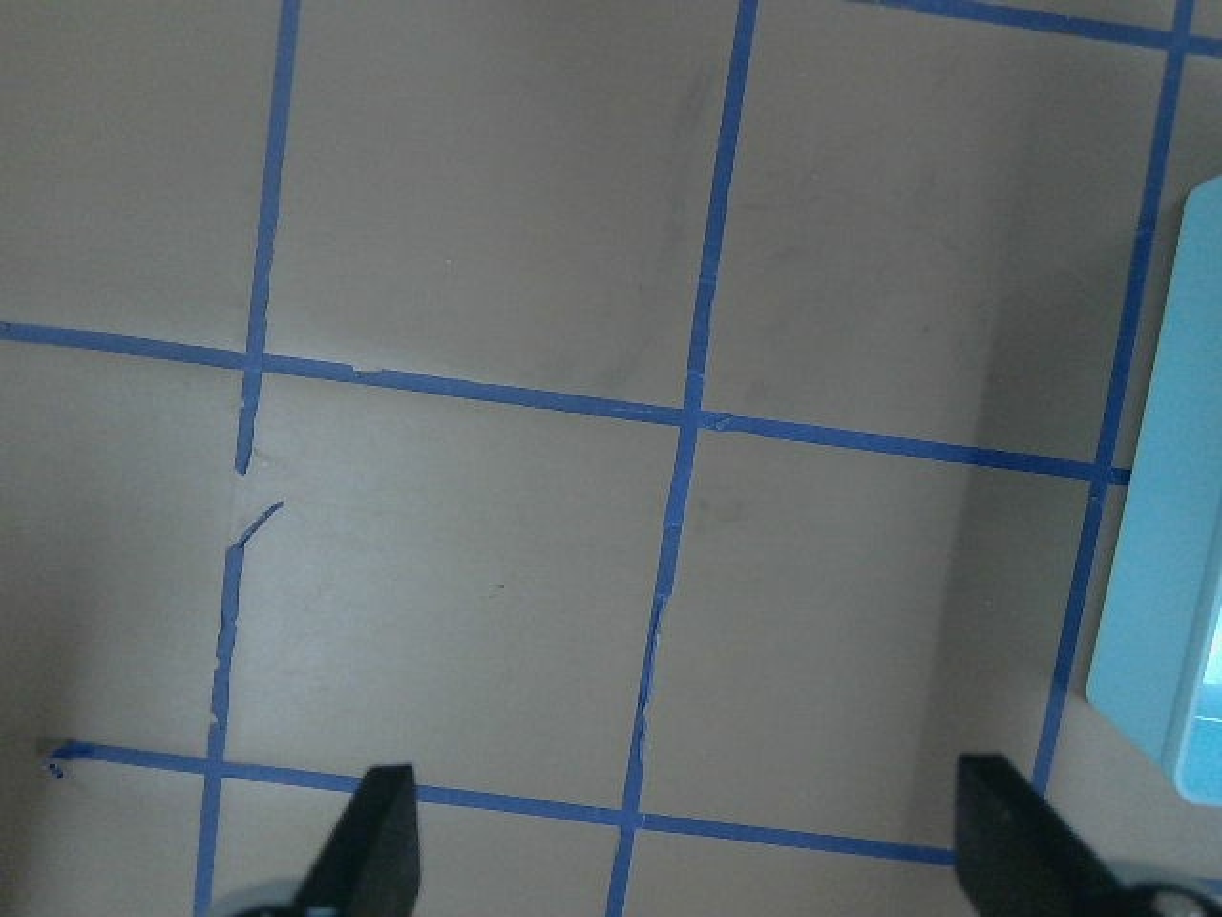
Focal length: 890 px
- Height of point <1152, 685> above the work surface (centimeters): 6
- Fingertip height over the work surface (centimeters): 35
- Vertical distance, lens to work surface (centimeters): 50
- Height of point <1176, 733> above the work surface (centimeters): 10
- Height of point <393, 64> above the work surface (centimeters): 0
